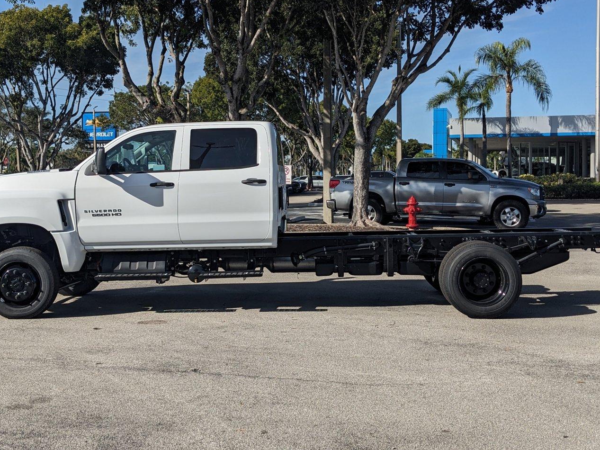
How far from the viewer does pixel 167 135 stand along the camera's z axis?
789 centimetres

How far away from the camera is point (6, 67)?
32.4 m

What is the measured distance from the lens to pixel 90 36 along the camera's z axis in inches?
1219

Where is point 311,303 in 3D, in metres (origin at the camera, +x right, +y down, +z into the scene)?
(0.16, 1.06, 8.92)

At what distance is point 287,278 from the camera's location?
1139cm

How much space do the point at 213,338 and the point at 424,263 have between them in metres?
2.89

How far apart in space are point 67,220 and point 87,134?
47.7m

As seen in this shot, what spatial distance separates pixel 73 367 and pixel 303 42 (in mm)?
19042

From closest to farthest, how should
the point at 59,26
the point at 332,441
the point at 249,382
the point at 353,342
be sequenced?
the point at 332,441
the point at 249,382
the point at 353,342
the point at 59,26

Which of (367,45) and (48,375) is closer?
(48,375)

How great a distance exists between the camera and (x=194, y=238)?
7809 mm

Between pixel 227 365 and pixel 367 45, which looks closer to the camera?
pixel 227 365

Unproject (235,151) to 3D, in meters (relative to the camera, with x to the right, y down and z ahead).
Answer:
(-0.77, -0.88, 7.86)

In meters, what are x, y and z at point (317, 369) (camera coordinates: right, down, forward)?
(0.15, 1.27, 5.84)

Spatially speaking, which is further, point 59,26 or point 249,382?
point 59,26

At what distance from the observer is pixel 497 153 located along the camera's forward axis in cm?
6668

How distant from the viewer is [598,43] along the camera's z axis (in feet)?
117

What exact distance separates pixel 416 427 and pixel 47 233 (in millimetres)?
5271

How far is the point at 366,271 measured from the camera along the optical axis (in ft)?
26.9

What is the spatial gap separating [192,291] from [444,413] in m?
5.77

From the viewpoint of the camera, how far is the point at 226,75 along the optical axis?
18209 mm

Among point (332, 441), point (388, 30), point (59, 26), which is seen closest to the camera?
point (332, 441)

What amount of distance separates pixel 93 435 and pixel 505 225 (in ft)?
48.0
